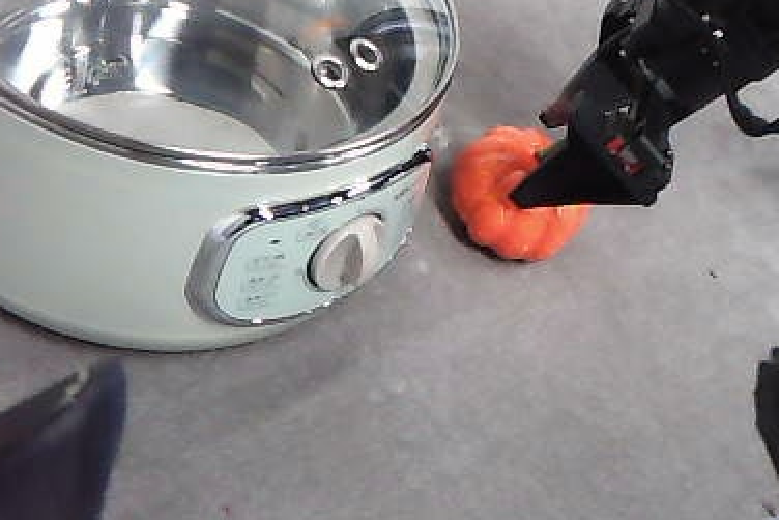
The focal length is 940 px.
Suppose the image is cut in two down the middle and only the left piece is saved. Is the part of the pot at pixel (166, 59) in the saved piece?
Answer:
Yes.
If you cropped rows off the bottom of the photo one at a time, which of the lid at pixel (291, 38) or the knob at pixel (344, 260) would disappear first?
Answer:
The knob.
Which would be easier to squeeze onto a nearly full shelf, the knob at pixel (344, 260) or the lid at pixel (291, 38)?
Answer:
The knob.
Reading this photo right to left, which comes first, the knob at pixel (344, 260) or the orange pumpkin at pixel (498, 160)?
Answer:
The orange pumpkin.
Turning the camera which way, left or right, would succeed in moving the pot at pixel (166, 59) toward the centre of the frame?
Answer:
Left.
Which way, left or right in the camera's view, would the knob at pixel (344, 260) move if kicked on the side turned toward the orange pumpkin at pixel (498, 160)?
Answer:
Left.
